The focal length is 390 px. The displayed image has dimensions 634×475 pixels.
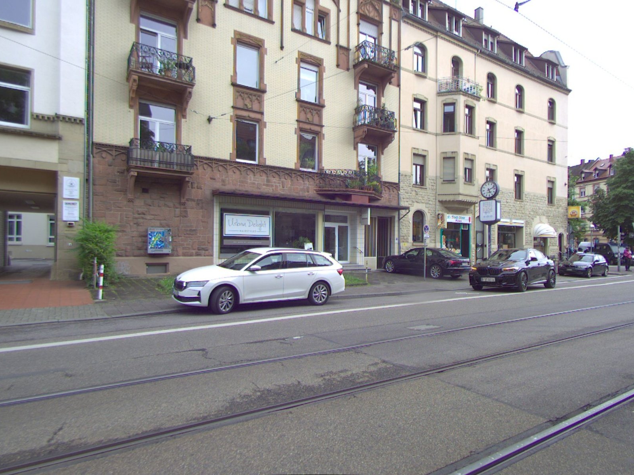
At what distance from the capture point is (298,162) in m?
24.7

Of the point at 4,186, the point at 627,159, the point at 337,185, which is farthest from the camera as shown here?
the point at 627,159

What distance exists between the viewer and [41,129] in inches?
557

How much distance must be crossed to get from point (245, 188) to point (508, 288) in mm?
11946

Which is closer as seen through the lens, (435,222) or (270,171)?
(270,171)

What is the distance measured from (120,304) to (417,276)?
1264 cm

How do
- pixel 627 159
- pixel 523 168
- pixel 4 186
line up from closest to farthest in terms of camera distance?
pixel 4 186
pixel 523 168
pixel 627 159

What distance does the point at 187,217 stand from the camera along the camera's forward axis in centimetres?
1696

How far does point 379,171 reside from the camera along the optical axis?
23047 millimetres

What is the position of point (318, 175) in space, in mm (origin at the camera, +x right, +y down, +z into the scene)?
(99, -3183, 20699)

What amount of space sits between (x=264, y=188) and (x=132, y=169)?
239 inches

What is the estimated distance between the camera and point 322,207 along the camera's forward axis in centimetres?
2150

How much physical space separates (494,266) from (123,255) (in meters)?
14.6

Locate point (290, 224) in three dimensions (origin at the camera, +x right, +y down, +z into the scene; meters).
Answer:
(-1.78, -0.81, 25.90)

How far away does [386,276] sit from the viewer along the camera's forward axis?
17.7 metres

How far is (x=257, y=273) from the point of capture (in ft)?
31.3

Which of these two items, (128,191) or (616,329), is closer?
(616,329)

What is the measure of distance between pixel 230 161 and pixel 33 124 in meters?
7.39

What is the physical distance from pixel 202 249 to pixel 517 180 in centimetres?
2624

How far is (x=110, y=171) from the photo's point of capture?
604 inches

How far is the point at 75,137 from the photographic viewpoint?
14536 millimetres

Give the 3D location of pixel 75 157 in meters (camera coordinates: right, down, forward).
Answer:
(-8.96, -2.84, 14.50)

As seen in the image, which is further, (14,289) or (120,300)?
(14,289)
